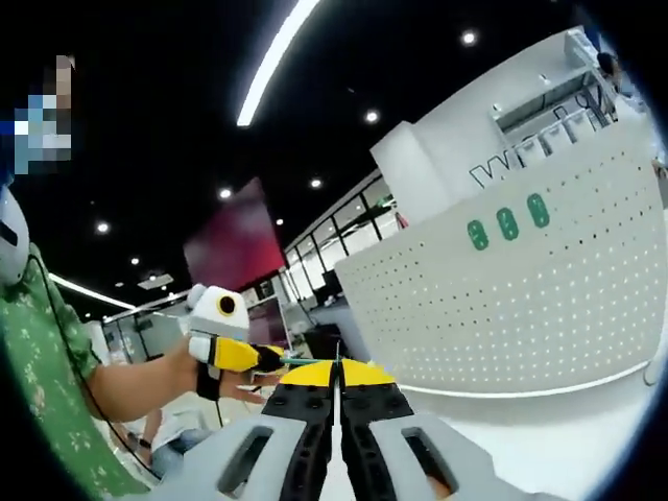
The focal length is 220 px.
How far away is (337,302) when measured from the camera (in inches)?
111.33

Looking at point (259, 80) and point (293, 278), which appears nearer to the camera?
point (259, 80)

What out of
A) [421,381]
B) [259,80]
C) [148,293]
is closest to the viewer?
[421,381]

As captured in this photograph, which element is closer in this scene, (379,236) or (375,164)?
(375,164)

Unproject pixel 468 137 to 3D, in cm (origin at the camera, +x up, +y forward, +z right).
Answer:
(145.3, 200.9, 156.2)

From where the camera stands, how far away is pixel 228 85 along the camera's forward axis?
55.81 inches

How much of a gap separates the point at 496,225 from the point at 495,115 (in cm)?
197.2

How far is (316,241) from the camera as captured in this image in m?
5.855

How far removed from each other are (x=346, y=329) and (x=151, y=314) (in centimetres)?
671.6

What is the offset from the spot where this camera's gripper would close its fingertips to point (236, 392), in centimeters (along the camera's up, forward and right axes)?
(-12.1, 10.1, -14.4)

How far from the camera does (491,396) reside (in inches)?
11.41

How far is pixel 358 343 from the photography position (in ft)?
8.026

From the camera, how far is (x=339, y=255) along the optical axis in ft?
17.304

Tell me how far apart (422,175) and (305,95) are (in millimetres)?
1698

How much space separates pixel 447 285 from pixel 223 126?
267.2 cm

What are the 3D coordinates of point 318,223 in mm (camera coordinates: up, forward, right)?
(879, 5526, -466)

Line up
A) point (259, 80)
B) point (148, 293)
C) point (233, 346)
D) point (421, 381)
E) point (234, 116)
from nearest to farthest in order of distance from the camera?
1. point (233, 346)
2. point (421, 381)
3. point (259, 80)
4. point (234, 116)
5. point (148, 293)

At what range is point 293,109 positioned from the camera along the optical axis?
2.197 metres

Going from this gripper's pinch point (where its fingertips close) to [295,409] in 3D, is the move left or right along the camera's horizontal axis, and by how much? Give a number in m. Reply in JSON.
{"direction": "left", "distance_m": 0.025}

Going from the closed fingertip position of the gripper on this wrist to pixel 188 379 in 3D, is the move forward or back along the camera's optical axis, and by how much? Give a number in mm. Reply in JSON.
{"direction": "forward", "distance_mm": 81}

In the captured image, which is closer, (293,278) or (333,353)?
(333,353)

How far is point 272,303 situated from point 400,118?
3.115 meters

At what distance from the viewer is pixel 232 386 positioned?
227 mm

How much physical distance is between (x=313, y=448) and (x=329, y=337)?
270.4 cm

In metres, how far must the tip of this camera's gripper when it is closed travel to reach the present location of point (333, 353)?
2.708

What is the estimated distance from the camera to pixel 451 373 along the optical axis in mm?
363

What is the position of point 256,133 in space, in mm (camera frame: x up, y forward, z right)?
(1583, 2326, -1021)
